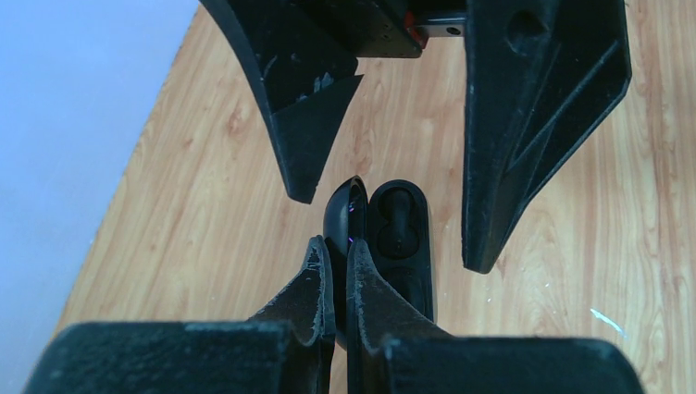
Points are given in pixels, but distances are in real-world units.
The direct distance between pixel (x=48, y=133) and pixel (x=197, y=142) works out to 16.6 cm.
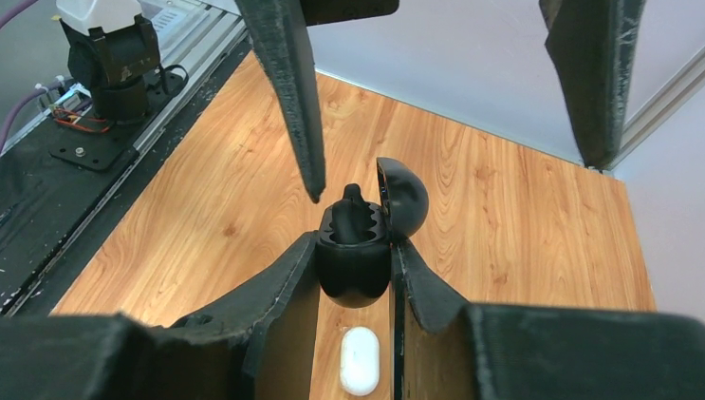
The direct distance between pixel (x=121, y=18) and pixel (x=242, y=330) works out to 48.0 cm.
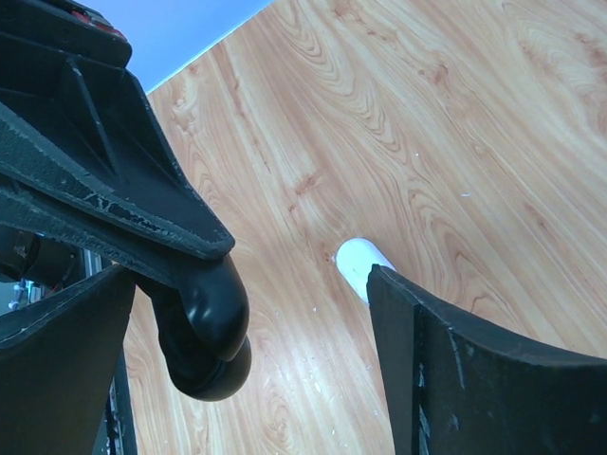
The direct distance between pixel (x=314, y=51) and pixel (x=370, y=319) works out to 35.3 cm.
